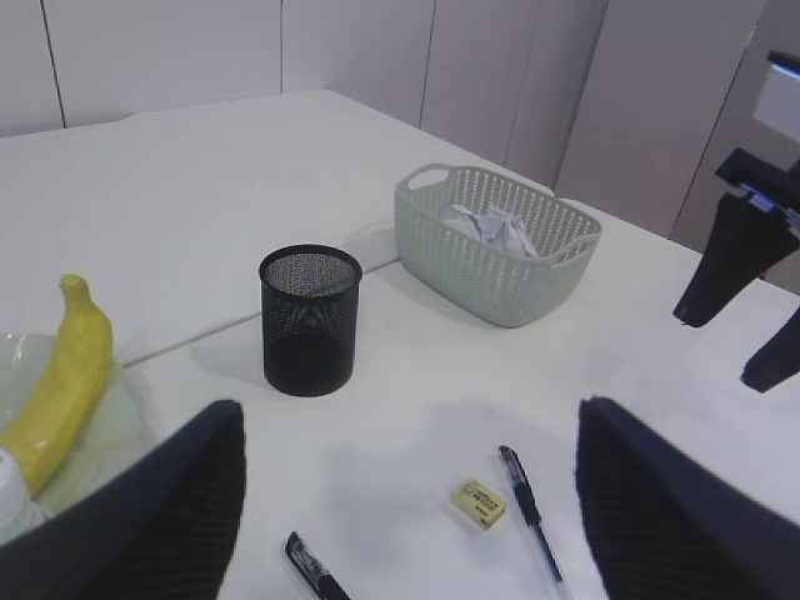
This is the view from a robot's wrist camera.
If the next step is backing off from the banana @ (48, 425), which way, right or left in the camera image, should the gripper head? right
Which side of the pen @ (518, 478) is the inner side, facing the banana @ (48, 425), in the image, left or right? left
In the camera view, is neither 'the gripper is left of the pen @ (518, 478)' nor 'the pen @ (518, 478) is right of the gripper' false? yes
